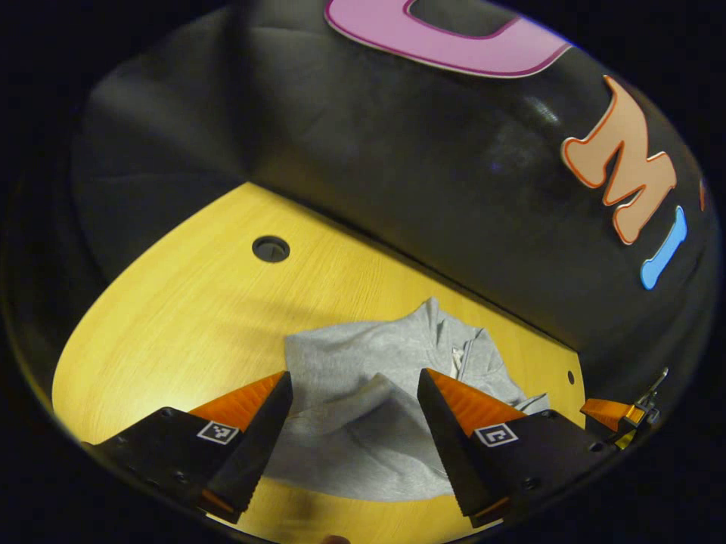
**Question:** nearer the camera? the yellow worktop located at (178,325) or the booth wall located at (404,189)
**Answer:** Measured from the camera, the closer of the yellow worktop located at (178,325) and the booth wall located at (404,189) is the yellow worktop.

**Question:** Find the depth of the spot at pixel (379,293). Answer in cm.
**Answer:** In camera coordinates, the spot at pixel (379,293) has a depth of 33.3 centimetres.

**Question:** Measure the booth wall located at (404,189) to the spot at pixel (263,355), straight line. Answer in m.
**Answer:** The vector from the booth wall located at (404,189) to the spot at pixel (263,355) has a length of 0.260 metres.

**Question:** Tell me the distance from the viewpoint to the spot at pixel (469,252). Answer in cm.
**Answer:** The spot at pixel (469,252) sits 32.9 centimetres from the camera.

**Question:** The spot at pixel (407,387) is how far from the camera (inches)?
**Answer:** Looking through the camera, the spot at pixel (407,387) is about 9.2 inches away.

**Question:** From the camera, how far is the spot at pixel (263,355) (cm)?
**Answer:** In this image, the depth of the spot at pixel (263,355) is roughly 21.0 centimetres.

